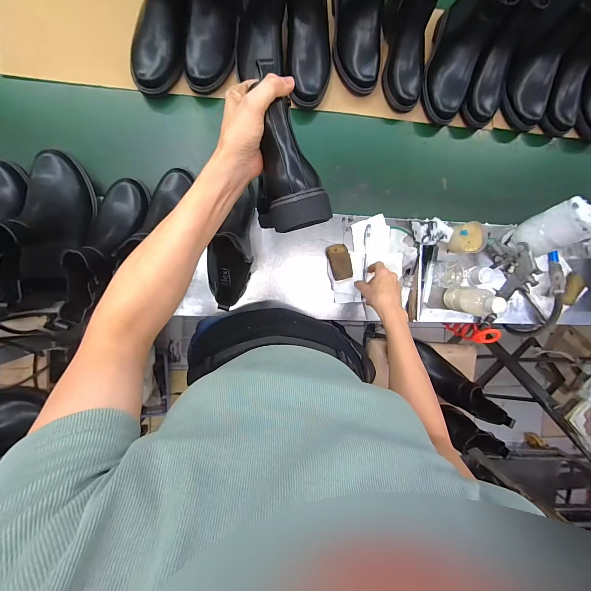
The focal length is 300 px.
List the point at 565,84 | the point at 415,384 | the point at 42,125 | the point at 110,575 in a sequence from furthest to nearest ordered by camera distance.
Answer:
1. the point at 565,84
2. the point at 42,125
3. the point at 415,384
4. the point at 110,575

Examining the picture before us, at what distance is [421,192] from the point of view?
696 mm

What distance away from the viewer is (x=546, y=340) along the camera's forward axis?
4.966 feet

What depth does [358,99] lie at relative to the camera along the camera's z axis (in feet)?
2.125

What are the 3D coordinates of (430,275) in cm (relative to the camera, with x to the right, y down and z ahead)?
(29.5, -4.5, 65.0)

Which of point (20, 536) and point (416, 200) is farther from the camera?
point (416, 200)

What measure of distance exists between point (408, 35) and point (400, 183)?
0.272 m

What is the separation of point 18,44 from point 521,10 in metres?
0.935

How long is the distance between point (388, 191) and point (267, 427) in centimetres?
61.3

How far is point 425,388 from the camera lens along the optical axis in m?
0.455

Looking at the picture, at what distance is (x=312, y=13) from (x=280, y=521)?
28.83 inches

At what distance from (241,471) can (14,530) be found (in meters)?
0.115

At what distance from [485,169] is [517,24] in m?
0.277

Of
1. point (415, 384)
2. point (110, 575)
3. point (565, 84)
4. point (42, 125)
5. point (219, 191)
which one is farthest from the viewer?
point (565, 84)

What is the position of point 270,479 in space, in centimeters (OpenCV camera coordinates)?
(-1.6, 12.2, 20.0)

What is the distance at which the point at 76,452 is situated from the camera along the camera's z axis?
0.624 ft

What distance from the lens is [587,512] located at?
1044mm

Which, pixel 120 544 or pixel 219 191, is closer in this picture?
pixel 120 544

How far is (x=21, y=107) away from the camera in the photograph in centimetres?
56.1

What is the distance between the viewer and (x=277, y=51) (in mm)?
566

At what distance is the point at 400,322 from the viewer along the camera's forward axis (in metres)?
0.507

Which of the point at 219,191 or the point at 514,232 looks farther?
the point at 514,232

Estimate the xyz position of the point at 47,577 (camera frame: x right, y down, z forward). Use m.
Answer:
(-0.108, 0.123, 0.132)
